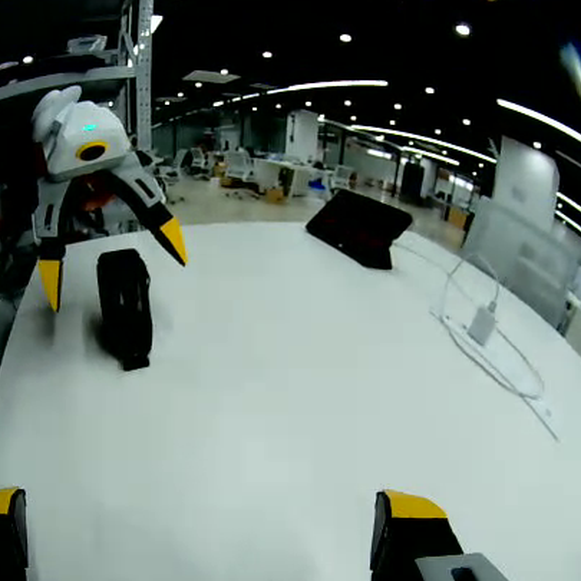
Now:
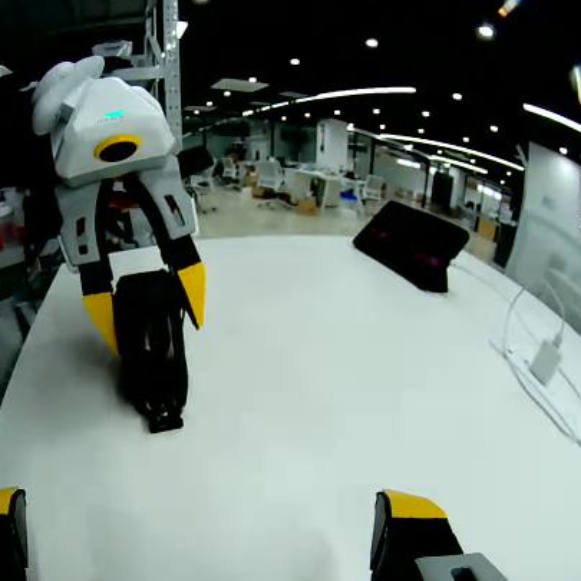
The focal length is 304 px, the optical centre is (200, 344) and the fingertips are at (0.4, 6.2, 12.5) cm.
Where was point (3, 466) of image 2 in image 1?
out of view
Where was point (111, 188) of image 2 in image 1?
[85, 185]
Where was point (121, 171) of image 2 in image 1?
[94, 168]
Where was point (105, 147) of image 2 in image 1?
[83, 150]
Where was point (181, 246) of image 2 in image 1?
[155, 212]
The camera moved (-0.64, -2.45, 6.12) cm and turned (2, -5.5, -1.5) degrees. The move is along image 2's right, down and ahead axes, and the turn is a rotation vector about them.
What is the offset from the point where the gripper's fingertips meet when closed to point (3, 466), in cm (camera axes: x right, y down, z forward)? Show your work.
Match in image 1: out of view, so can't triangulate
Depth ≈ 17.3 cm
Right of the camera ≈ -14.2 cm
Down from the camera ≈ 8.8 cm
From the fingertips = (right, down, depth) − fingertips = (-14.2, 8.8, 17.3) − (0.4, 6.2, 12.5) = (-14.6, 2.6, 4.8) cm
If I closed now, would that point be between the fingertips? no
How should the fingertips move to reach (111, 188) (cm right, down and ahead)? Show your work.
Match in image 1: (85, 185)
Lens distortion: too large to triangulate
Depth ≈ 19.6 cm
Right of the camera ≈ -6.5 cm
Down from the camera ≈ -11.5 cm
From the fingertips = (right, down, depth) − fingertips = (-6.5, -11.5, 19.6) − (0.4, 6.2, 12.5) = (-6.9, -17.7, 7.1) cm
If I closed now, would that point be between the fingertips? no
